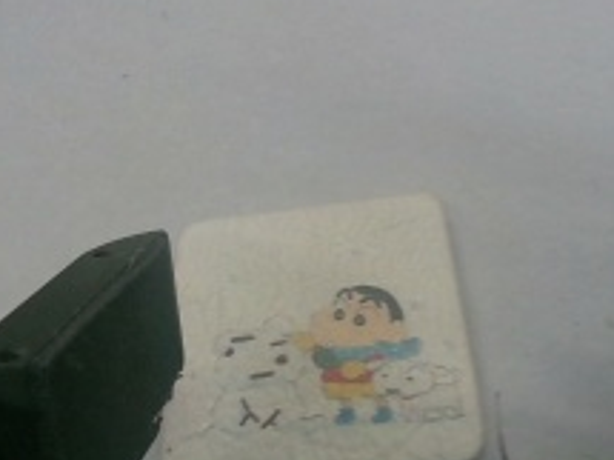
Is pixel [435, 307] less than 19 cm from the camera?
yes
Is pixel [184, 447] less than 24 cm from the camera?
yes
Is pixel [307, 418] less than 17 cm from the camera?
yes
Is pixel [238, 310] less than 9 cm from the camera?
no
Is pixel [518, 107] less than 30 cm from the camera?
yes
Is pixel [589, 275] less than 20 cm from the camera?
yes
